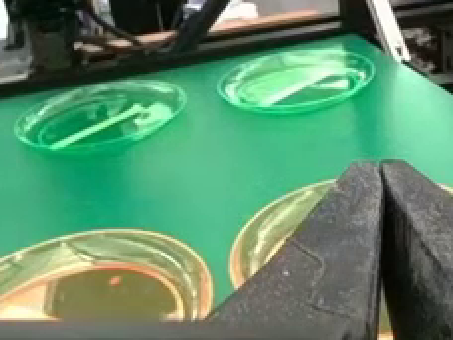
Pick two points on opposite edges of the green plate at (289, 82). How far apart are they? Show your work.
Physical size ~ 16.2 cm
Edge pixels: (219, 92), (373, 70)
Size in pixels = sqrt((373 - 219)**2 + (92 - 70)**2) = 156 px
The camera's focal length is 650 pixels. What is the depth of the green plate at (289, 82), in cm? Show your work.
Distance = focal length * physical size / size in pixels = 650 * 16.2 / 156 = 67.5 cm
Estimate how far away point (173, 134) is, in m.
0.572
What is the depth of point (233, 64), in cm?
74.0
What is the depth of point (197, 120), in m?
0.597
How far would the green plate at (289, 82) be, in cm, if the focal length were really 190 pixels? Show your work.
Distance = focal length * physical size / size in pixels = 190 * 16.2 / 156 = 19.7 cm
